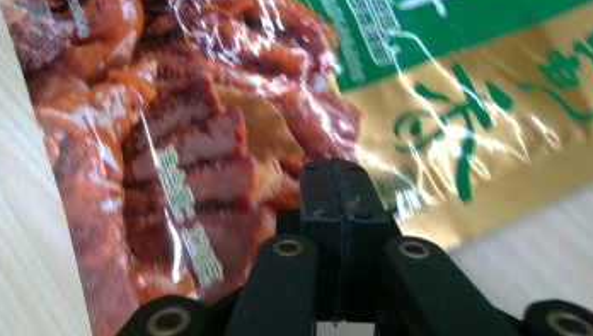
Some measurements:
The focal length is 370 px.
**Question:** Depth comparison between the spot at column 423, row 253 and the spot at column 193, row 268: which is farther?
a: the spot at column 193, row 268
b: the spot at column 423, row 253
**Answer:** a

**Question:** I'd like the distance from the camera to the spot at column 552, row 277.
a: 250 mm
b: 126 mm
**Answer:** b

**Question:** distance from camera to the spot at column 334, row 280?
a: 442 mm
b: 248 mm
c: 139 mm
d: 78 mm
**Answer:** d

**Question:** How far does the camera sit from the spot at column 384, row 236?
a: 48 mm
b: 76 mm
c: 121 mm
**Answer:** b

